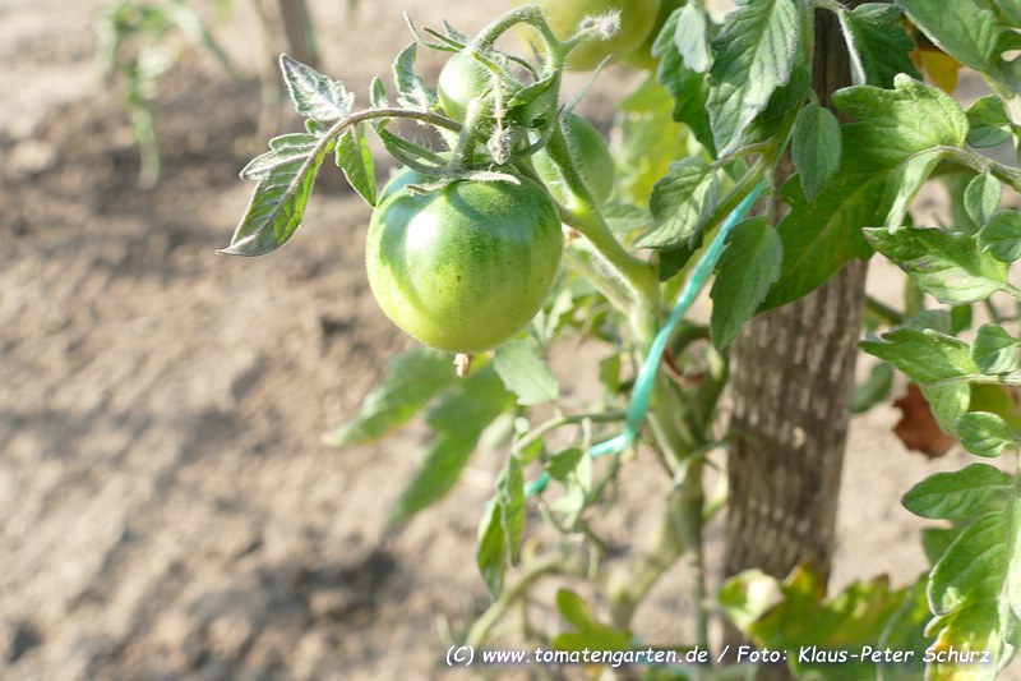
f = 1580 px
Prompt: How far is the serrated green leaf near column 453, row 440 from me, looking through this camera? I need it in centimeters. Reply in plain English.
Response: About 59.5 centimetres.

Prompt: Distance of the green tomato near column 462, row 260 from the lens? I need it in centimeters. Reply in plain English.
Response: That's 37.4 centimetres.

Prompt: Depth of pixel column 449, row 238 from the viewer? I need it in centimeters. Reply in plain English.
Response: Somewhere near 37.1 centimetres.

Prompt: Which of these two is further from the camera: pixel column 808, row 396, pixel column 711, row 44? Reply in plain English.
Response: Pixel column 808, row 396 is further.

